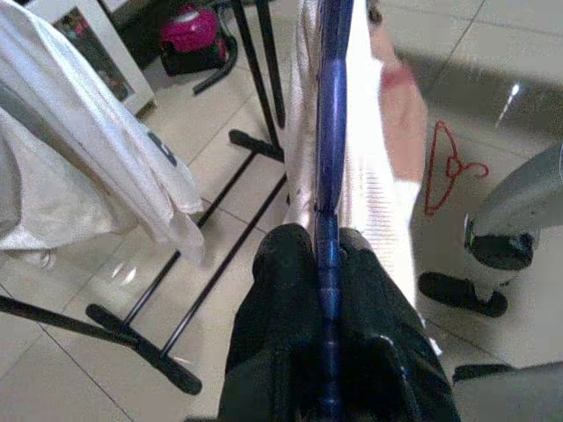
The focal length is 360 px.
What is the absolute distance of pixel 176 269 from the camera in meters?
1.00

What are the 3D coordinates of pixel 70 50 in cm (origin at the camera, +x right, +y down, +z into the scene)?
(-21.1, -16.0, 34.8)

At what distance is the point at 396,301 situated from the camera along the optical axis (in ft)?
0.22

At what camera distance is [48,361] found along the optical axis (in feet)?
3.05

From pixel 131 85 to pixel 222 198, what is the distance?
508mm

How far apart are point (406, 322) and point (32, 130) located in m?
0.48

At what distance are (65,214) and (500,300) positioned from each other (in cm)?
84.7

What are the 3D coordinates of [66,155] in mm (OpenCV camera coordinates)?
(-284, -75, 461)

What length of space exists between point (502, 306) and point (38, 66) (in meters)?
0.92

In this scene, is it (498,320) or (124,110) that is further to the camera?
(498,320)

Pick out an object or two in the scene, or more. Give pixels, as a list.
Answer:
- red hanger [454, 171]
- blue hanger [332, 133]

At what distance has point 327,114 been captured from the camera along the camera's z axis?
81mm

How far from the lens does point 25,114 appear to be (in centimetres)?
40.4

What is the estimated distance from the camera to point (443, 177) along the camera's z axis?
101.2 centimetres

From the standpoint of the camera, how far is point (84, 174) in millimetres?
458

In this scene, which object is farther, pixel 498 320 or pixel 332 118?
pixel 498 320

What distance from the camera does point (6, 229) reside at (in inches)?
17.24

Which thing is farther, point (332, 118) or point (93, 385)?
point (93, 385)
